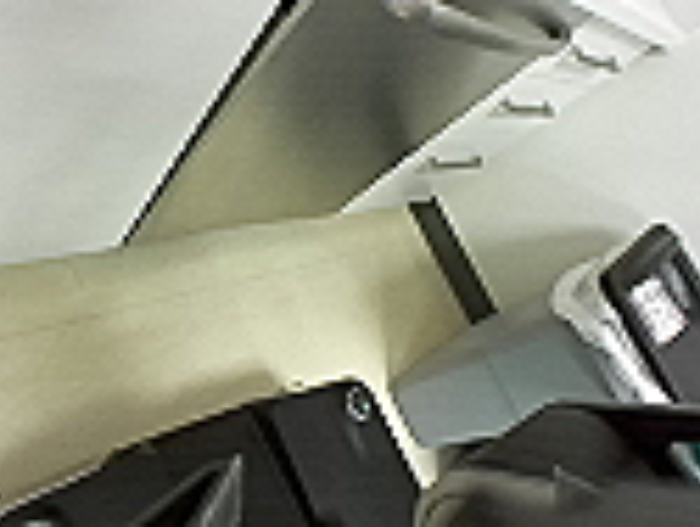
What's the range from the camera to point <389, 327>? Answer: 1.501 meters
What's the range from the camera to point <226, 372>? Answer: 1.096 meters
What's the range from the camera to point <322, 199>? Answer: 1.229 meters
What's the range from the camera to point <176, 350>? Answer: 1.042 meters
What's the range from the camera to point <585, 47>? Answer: 1.070 meters
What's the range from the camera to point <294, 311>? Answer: 1.294 meters
